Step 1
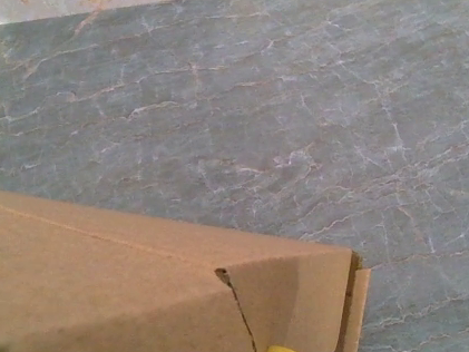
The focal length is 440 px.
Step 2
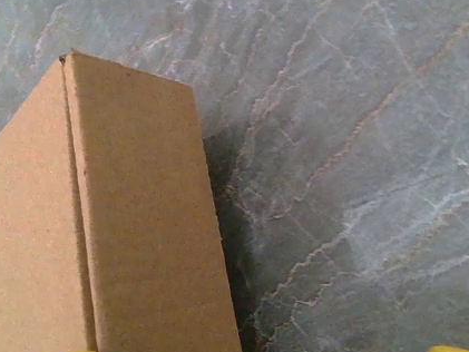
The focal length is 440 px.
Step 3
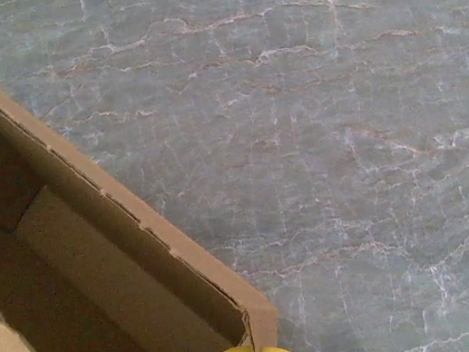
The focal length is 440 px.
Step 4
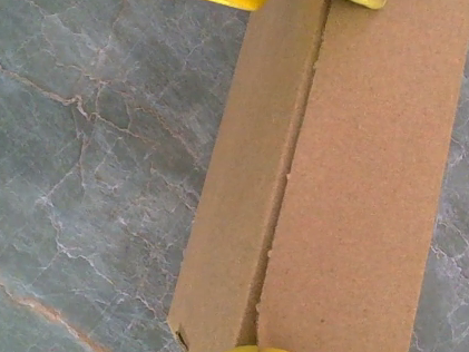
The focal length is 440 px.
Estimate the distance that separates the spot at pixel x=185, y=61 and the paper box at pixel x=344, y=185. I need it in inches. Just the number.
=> 6.5
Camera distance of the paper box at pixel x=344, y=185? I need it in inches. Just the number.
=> 4.2
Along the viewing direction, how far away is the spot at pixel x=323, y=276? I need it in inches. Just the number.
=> 4.1
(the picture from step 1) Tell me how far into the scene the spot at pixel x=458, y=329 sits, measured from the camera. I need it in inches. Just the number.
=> 8.3
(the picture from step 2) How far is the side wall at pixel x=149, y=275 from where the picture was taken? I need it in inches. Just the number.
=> 4.1
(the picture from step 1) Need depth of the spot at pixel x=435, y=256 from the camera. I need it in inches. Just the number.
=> 9.3
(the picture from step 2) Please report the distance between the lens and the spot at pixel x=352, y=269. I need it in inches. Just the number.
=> 4.6
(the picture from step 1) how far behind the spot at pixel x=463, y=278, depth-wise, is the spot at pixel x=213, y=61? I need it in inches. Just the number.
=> 6.0
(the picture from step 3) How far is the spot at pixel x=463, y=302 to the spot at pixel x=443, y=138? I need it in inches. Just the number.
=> 3.9
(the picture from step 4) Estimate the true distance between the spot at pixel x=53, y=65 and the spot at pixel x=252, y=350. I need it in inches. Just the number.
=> 7.9
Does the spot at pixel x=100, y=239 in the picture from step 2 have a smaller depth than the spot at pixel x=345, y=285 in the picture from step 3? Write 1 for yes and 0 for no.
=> 1
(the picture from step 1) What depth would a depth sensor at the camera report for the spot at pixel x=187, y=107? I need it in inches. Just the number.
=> 13.9
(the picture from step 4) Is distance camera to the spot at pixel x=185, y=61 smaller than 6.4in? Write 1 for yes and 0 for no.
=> 0
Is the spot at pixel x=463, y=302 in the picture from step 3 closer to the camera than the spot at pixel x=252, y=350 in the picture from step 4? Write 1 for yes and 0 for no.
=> 0
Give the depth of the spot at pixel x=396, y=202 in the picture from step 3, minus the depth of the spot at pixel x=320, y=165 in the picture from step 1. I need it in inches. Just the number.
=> -1.5
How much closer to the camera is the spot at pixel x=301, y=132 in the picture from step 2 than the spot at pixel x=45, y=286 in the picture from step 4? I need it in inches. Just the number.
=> 3.3
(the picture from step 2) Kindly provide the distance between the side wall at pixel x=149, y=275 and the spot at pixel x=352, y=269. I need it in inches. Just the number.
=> 2.1
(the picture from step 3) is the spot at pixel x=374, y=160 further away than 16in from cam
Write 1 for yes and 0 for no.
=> 0
